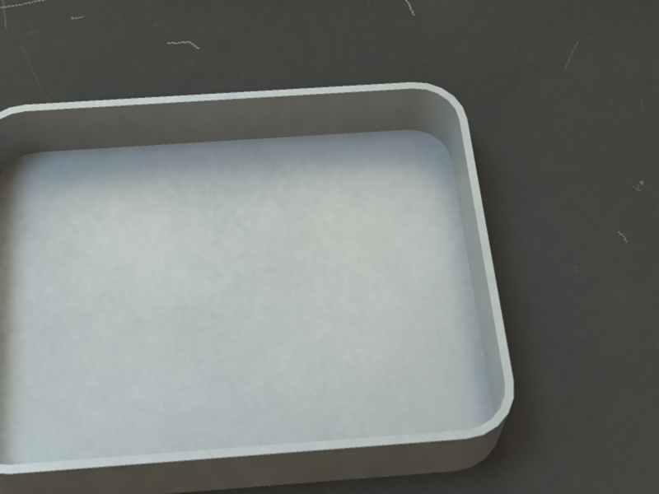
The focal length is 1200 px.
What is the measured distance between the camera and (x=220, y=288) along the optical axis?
32.5 centimetres

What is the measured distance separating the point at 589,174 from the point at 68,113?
0.149 meters

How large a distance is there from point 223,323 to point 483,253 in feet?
0.233

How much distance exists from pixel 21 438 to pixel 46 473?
27 millimetres

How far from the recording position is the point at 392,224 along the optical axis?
0.336m

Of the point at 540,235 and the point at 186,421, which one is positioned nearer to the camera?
the point at 186,421

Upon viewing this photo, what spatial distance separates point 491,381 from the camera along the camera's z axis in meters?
0.309

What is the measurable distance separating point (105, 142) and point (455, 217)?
102mm

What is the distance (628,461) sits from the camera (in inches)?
12.06

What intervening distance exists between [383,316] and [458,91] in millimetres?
81

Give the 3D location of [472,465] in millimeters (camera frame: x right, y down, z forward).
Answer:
(36, 55, 304)

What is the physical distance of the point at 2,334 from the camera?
0.317 metres

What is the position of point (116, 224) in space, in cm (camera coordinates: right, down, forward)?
(-5.9, -0.6, 33.4)

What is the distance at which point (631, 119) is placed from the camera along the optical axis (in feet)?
1.179

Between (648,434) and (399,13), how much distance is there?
15.2 cm

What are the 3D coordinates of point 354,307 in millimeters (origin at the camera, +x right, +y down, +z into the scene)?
(7, 16, 323)

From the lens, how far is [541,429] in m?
0.310

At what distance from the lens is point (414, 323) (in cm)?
32.1

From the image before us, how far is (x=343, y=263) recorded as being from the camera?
0.330 meters
